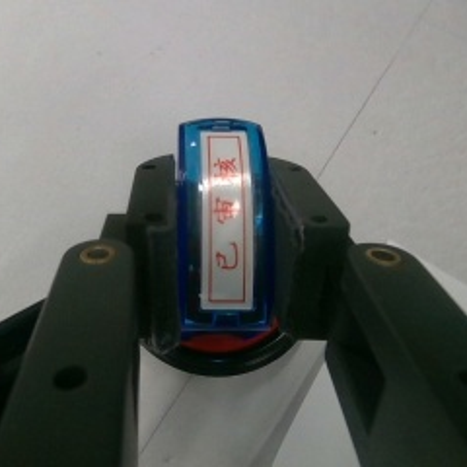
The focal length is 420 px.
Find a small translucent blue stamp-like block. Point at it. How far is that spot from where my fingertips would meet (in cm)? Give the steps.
Where the fingertips would meet: pixel (207, 215), depth ≈ 10.8 cm
Small translucent blue stamp-like block: pixel (224, 187), depth ≈ 10.2 cm
Forward = object depth − fingertip depth = 10.2 − 10.8 = -0.6 cm
Right of the fingertips ≈ 0.4 cm
Down from the fingertips ≈ -0.6 cm
Total distance = √(forward² + right² + down²) = √((-0.6)² + 0.4² + (-0.6)²) = 0.9 cm
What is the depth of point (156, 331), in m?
0.094
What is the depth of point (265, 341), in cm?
12.5
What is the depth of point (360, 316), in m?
0.072
